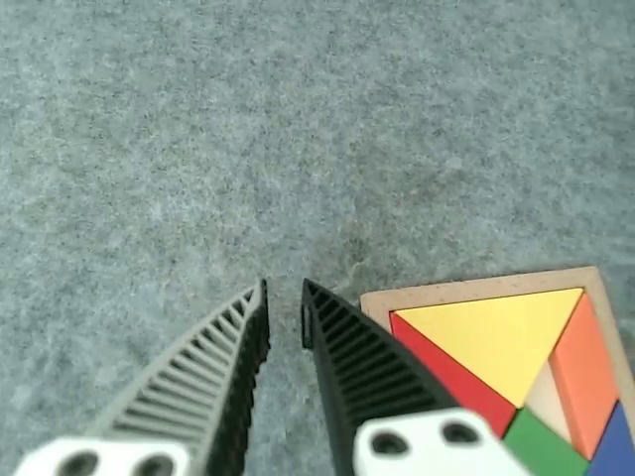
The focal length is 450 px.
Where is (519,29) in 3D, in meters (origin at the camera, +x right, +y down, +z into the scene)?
(0.126, -0.130, 0.279)

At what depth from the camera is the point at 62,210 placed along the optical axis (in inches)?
8.14

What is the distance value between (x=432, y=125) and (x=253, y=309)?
6.94 inches

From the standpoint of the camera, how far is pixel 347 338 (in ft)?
0.35

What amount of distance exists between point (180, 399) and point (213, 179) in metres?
0.15

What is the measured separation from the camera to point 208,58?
0.24 m

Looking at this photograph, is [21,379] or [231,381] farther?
[21,379]

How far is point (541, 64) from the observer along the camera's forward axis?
27.3 centimetres

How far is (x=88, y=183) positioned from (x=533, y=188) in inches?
8.99

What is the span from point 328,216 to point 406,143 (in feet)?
0.20

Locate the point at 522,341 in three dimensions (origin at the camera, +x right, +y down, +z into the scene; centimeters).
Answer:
(9.5, 4.7, 20.7)

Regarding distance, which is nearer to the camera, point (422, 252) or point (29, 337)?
point (29, 337)

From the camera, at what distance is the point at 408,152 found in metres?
0.24

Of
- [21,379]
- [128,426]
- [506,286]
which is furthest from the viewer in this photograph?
[506,286]

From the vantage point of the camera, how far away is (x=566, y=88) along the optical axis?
27.0 centimetres

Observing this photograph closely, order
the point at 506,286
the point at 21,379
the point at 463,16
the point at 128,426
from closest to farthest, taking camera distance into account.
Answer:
the point at 128,426
the point at 21,379
the point at 506,286
the point at 463,16

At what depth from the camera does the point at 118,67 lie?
23.4 centimetres

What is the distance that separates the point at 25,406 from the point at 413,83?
244 millimetres

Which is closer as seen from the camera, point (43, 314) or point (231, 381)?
point (231, 381)

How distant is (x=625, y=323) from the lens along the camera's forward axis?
22.8 centimetres

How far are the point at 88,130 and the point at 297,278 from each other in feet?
0.41

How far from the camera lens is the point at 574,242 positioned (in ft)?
0.78

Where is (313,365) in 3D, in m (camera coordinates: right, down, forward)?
(-0.001, 0.056, 0.200)
